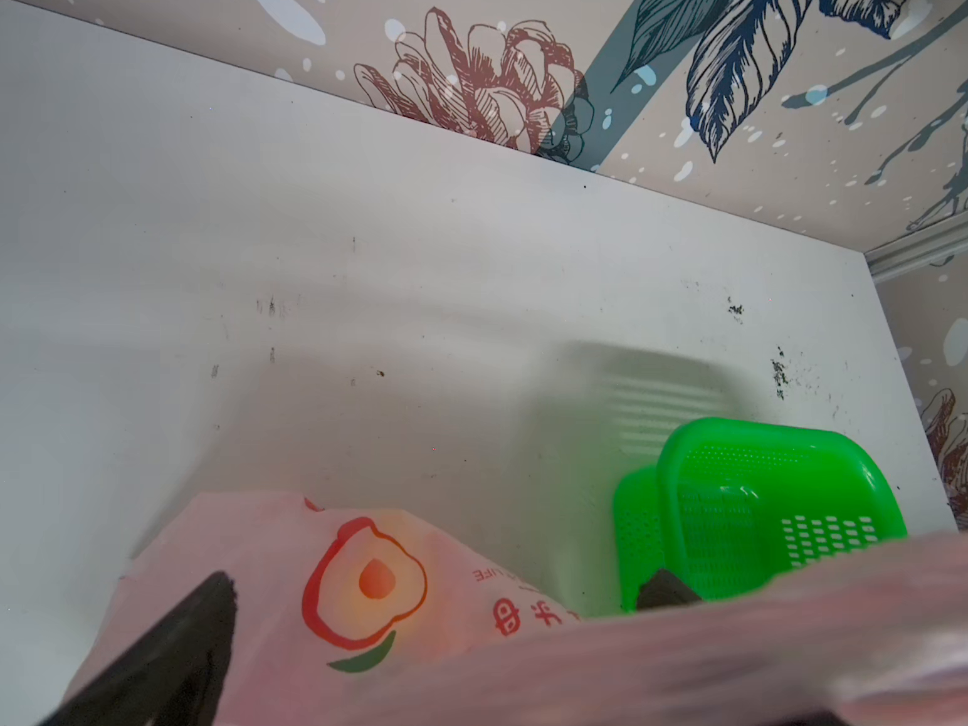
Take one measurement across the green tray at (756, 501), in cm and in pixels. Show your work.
Physical span ≈ 24.1 cm
Edge pixels: (617, 542), (867, 455)
Span in the image = √((867 - 617)² + (542 - 455)²) = 265 px
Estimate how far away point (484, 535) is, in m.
0.34
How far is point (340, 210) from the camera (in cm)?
38.0
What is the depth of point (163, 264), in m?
0.32
